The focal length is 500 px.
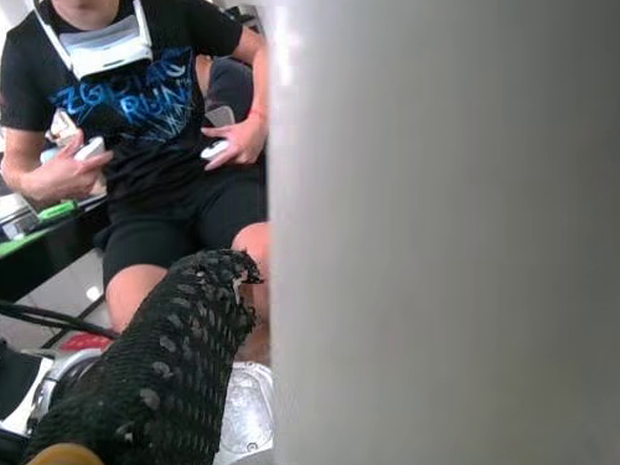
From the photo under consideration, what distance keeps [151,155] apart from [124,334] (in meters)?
1.128

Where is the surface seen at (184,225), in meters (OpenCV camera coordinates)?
(-0.265, -0.016, 1.080)

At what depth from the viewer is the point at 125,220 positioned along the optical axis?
3.685ft

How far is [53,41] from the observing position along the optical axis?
1.096 metres

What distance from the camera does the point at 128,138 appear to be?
1.170 metres

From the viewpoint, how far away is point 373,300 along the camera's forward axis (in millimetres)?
64

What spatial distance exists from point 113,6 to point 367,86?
118.5cm

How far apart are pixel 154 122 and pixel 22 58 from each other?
0.943 ft

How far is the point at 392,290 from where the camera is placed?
0.063 m

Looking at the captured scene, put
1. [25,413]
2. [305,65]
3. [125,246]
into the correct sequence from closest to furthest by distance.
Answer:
[305,65], [25,413], [125,246]

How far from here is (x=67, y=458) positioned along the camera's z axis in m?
0.064

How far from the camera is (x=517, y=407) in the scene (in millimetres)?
63

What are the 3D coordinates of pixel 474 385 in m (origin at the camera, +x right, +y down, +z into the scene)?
(0.021, 0.020, 0.063)

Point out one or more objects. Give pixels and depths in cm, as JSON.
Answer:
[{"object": "seated person", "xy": [128, 94], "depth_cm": 115.1}]

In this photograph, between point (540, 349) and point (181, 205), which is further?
point (181, 205)

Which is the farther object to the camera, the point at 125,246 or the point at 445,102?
the point at 125,246

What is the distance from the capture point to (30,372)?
1.013 feet

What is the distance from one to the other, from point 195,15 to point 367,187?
116.1 centimetres
